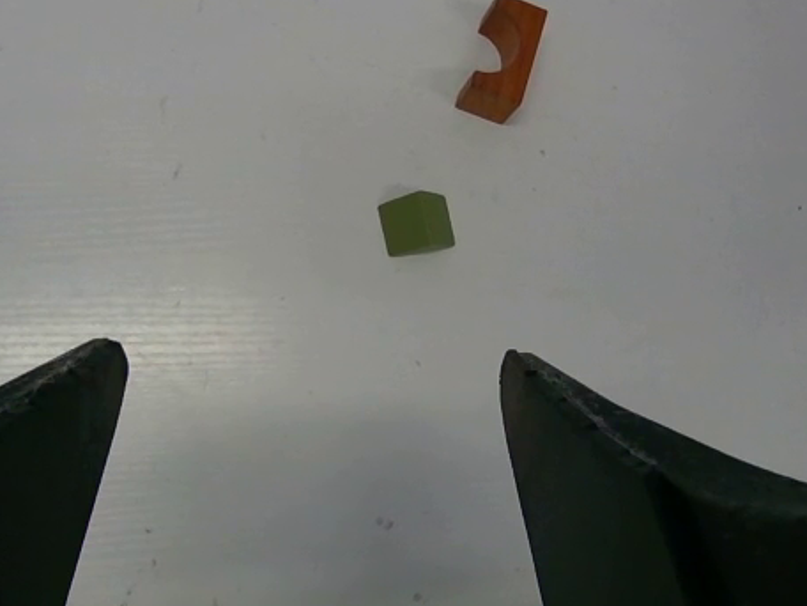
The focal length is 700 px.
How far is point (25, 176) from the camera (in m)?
0.357
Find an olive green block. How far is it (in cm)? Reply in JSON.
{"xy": [416, 224], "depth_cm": 36.6}
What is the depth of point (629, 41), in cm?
41.9
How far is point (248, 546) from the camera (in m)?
0.344
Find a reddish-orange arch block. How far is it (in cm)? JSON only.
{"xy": [510, 59], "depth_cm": 38.5}
